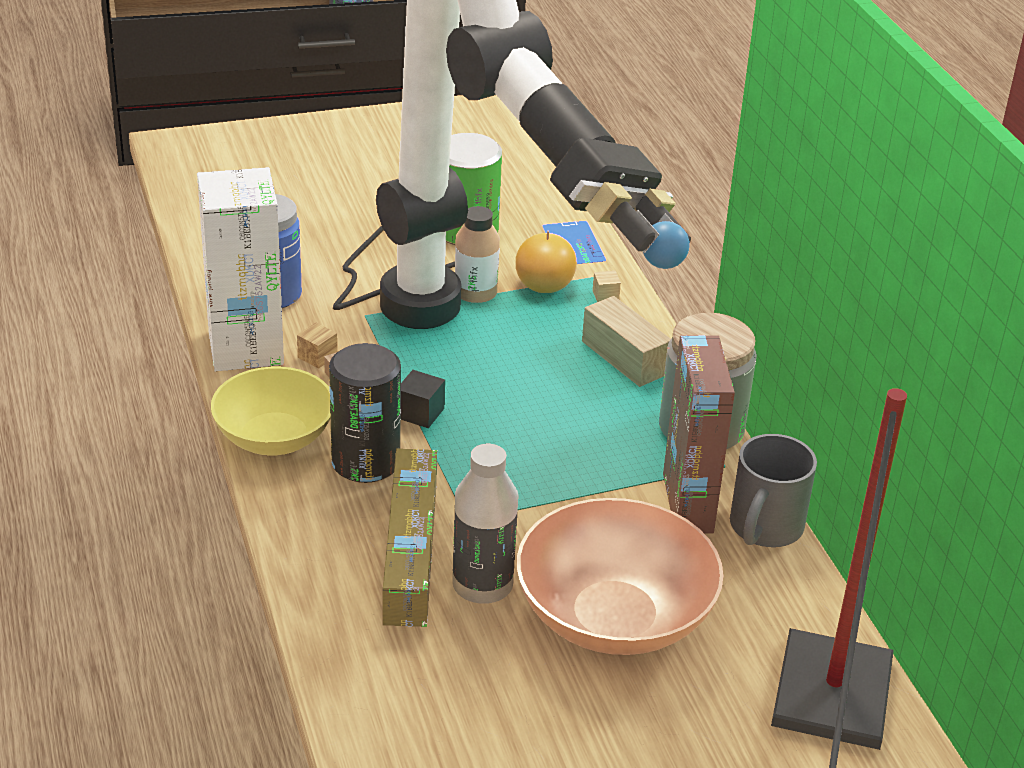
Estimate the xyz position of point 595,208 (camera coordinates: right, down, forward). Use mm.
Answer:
(70, -146, 1499)

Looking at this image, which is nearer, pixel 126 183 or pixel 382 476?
pixel 382 476

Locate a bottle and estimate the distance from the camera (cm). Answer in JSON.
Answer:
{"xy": [477, 256], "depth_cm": 191.7}

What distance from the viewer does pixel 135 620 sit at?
250.2 cm

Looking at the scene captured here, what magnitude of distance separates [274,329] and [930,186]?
2.492ft

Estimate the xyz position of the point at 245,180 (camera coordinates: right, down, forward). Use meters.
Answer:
(-0.261, -0.200, 1.766)

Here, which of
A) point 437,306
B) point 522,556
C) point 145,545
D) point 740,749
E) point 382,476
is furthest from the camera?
point 145,545

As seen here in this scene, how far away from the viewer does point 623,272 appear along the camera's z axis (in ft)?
6.612

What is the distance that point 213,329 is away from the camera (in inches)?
71.10

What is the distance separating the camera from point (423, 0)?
1.682m

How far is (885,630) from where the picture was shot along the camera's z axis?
2.308 meters

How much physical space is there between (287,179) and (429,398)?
19.74 inches

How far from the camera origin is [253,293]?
1790mm

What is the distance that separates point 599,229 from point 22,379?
1240 mm

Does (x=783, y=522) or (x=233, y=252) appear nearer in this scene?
(x=783, y=522)

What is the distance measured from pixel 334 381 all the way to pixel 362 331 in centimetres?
26.1

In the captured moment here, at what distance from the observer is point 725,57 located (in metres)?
3.939

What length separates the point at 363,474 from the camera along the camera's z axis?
169.9 cm
